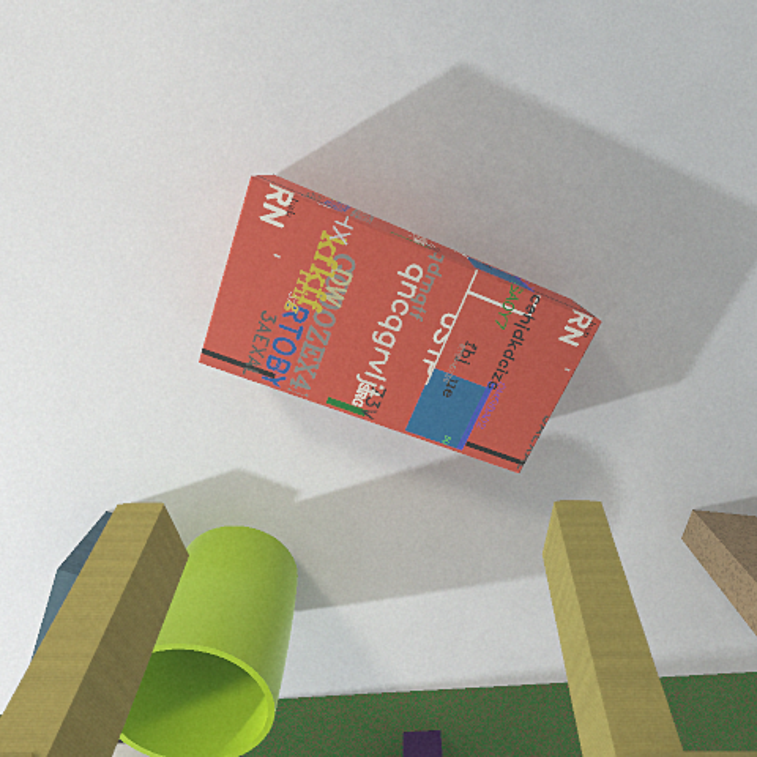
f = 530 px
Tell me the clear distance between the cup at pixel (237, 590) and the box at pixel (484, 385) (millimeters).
95
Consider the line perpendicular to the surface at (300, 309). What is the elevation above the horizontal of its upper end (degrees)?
90
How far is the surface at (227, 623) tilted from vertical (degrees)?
1
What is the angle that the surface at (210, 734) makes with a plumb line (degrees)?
0
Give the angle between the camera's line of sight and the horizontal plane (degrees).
68
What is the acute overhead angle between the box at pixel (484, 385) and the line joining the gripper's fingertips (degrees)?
23
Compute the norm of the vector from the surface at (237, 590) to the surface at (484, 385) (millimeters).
143
